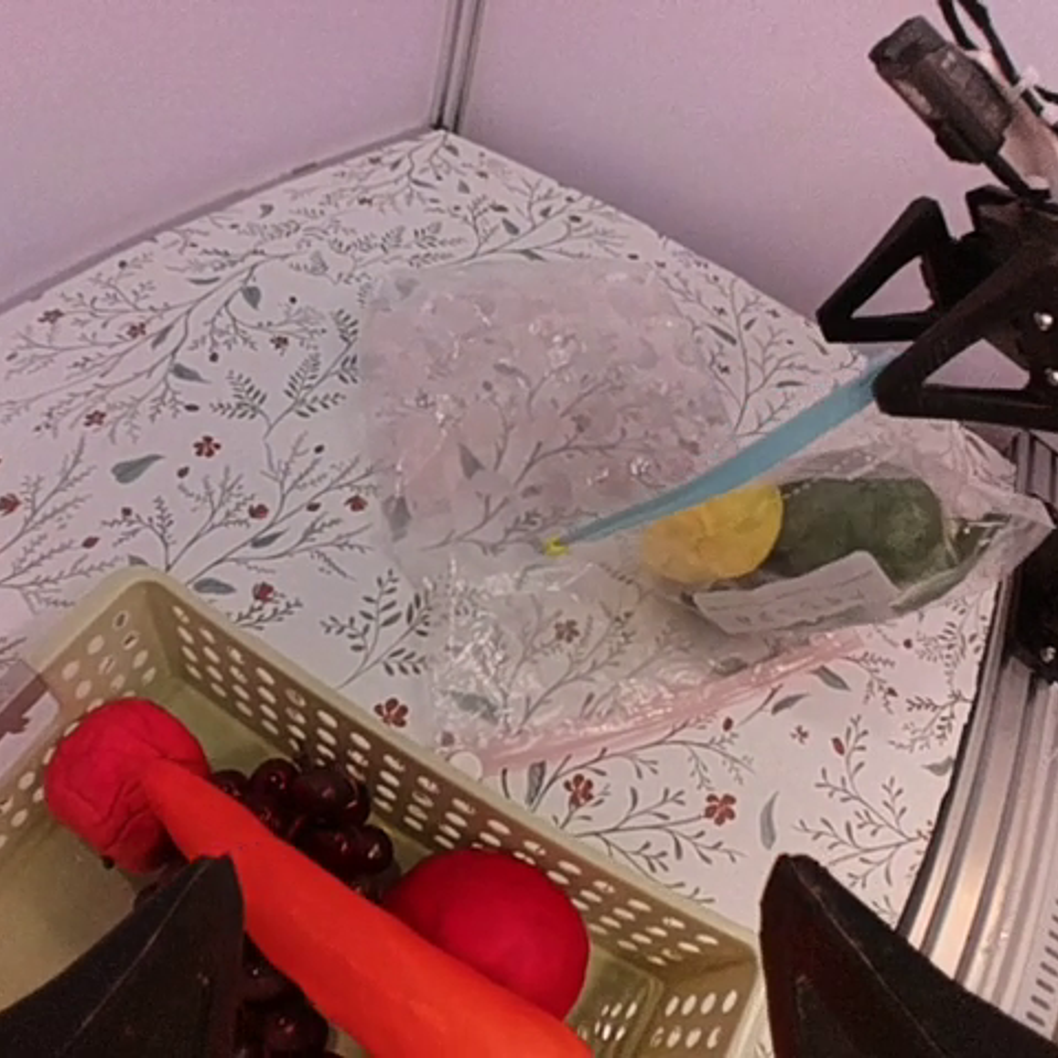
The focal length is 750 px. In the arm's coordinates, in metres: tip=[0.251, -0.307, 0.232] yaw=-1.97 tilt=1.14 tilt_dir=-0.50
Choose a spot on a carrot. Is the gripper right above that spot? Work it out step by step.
Carrot: at (371, 975)
Going straight down, the gripper lands at: (413, 972)
Gap right in the picture ≈ -0.012 m
Gap up in the picture ≈ -0.002 m
Picture right, in the arm's axes = (cos(yaw), sin(yaw)) = (cos(-1.97), sin(-1.97)) = (-0.389, -0.921)
Picture up, in the arm's axes = (-sin(yaw), cos(yaw)) = (0.921, -0.389)
Move = gap right × picture right + gap up × picture up = -0.012 × (-0.389, -0.921) + (-0.002) × (0.921, -0.389) = (0.003, 0.012) m
Target = tip + move = (0.251, -0.307) + (0.003, 0.012) = (0.254, -0.295) m
Distance to move = √(0.003² + 0.012²) = 0.012 m
Lined up (within 0.02 m)? 0.012 < 0.02, so yes
